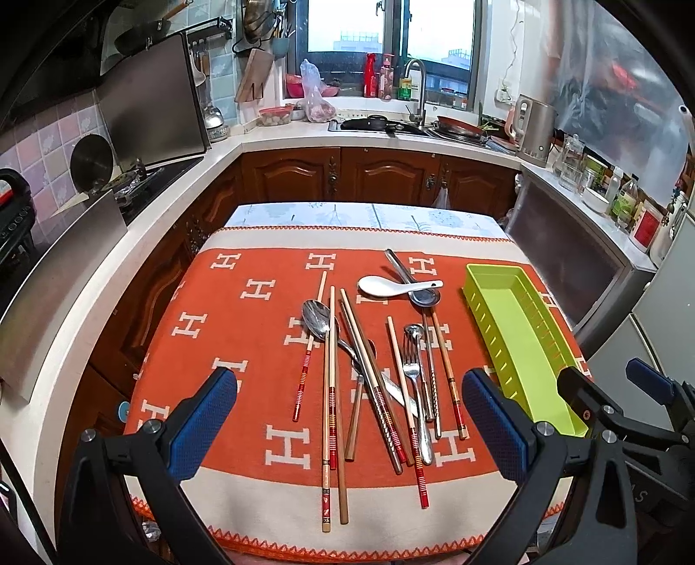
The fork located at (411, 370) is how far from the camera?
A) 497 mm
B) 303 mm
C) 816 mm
B
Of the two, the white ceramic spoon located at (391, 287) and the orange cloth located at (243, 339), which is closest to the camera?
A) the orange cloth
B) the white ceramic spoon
A
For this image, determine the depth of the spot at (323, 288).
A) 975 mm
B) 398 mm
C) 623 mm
B
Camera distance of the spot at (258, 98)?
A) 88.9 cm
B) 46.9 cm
A
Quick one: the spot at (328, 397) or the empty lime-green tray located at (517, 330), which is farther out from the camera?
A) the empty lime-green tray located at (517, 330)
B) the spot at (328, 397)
A
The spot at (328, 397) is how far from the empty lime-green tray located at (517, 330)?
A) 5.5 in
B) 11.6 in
B
